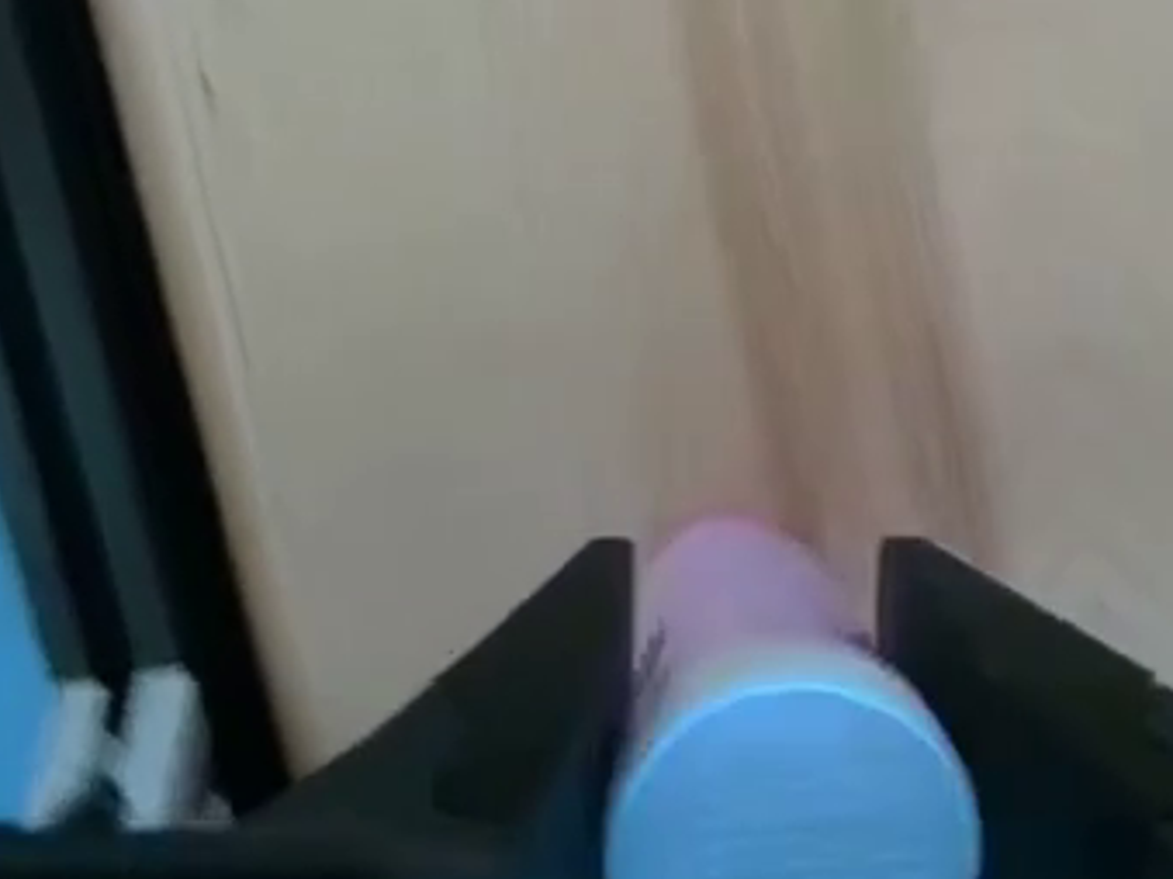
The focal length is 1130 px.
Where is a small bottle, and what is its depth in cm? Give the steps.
Pixel: (787, 773)
Edge pixels: (621, 764), (963, 764)
Size in pixels = 963 - 621 = 342 px
Physical size: about 2.2 cm
Depth = focal length * physical size / size in pixels = 1130 * 2.2 / 342 = 7.3 cm
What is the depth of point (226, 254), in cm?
14.5
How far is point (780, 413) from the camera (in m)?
0.14
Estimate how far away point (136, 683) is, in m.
0.15
